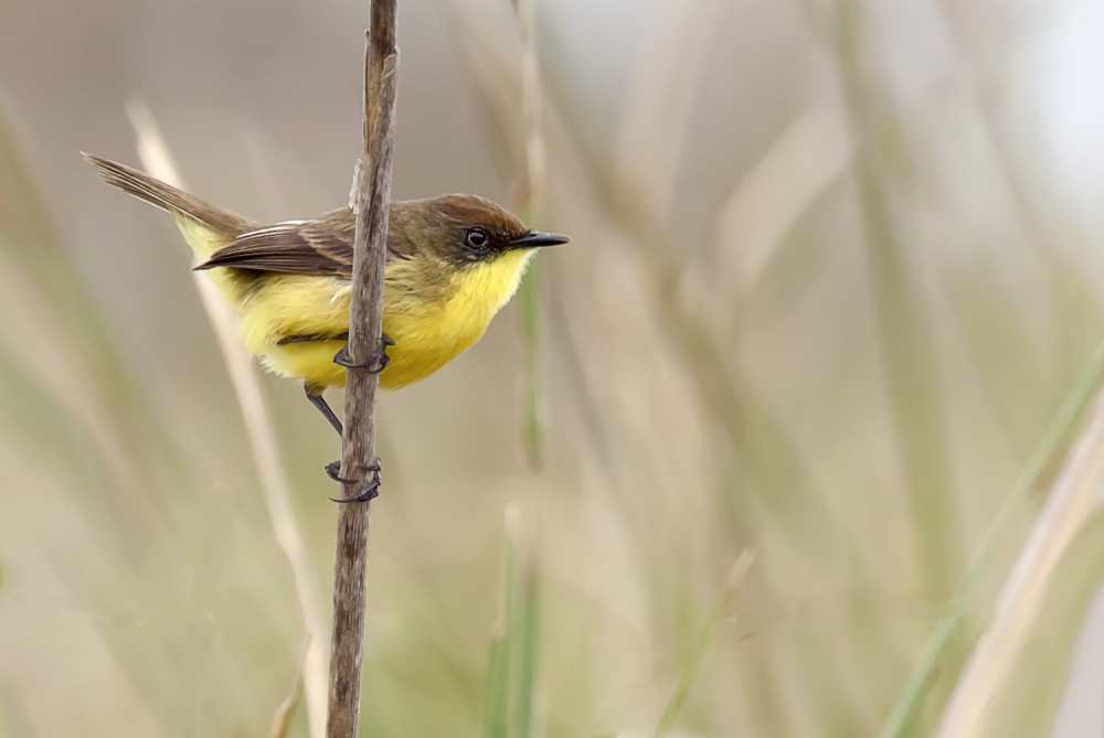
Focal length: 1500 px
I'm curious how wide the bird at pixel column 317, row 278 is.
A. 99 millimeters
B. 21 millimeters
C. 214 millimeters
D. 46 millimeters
D. 46 millimeters
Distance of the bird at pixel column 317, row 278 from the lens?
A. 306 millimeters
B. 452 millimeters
A. 306 millimeters
